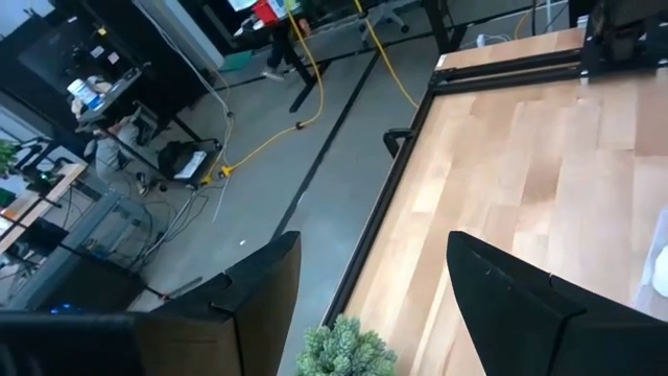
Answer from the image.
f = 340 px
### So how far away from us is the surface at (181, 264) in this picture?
Around 254 cm

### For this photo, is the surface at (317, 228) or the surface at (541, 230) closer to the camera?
The surface at (541, 230)

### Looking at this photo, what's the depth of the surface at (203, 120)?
Around 441 cm

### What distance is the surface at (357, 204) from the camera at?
Around 207 cm

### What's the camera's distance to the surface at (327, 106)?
Around 307 cm

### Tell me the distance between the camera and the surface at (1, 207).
Around 227 cm

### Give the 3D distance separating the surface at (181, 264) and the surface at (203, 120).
Around 246 cm

